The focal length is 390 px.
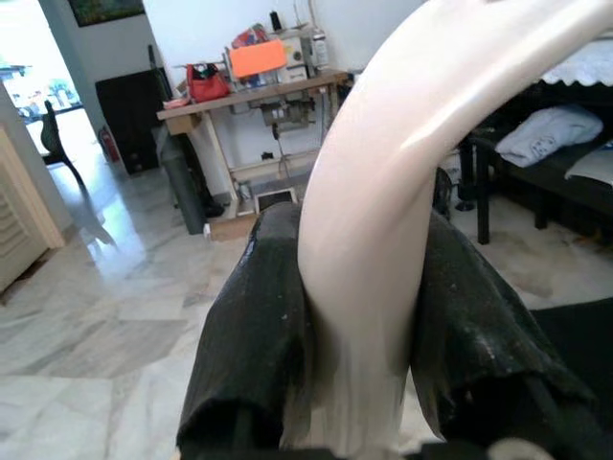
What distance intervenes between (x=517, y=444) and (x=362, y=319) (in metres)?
0.032

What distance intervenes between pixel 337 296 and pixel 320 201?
1.5cm

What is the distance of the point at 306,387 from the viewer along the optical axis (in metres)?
0.062

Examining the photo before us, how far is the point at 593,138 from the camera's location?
3.409 feet

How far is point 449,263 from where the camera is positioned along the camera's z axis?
6.8 centimetres

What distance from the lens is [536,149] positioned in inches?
41.14

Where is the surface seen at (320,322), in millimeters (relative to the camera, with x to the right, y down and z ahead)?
(2, 16, 64)

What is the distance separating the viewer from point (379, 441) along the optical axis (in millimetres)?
80

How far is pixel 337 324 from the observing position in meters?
0.063

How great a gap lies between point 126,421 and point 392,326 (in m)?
1.259

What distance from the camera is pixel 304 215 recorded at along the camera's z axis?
6.3 centimetres

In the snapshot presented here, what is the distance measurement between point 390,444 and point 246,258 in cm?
5.0

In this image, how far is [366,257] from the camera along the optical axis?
0.187 ft

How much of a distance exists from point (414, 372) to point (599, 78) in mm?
1131

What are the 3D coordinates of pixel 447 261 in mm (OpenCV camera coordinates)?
(25, 7, 68)

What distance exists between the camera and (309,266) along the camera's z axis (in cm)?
6.1

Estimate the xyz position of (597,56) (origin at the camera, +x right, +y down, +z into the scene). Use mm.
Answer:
(671, -385, 905)

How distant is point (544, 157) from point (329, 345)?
3.876ft
